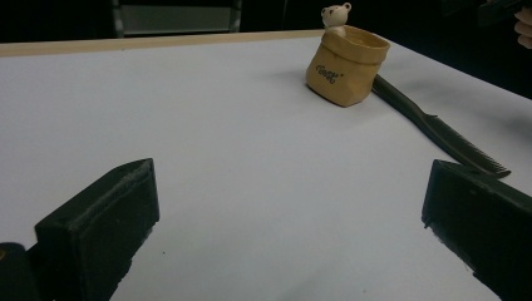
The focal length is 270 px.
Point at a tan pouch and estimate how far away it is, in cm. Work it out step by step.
Position in the image: (349, 57)
Opposite edges: (317, 51), (372, 77)
Apparent size = √((372 - 317)² + (77 - 51)²) = 61 px
True size ≈ 7.3 cm
Depth = focal length · true size / apparent size = 270 · 7.3 / 61 = 32.3 cm
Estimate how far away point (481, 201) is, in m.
0.073
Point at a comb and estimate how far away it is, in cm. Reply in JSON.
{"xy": [441, 133], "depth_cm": 31.8}
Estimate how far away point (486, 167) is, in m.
0.284
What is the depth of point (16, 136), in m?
0.206
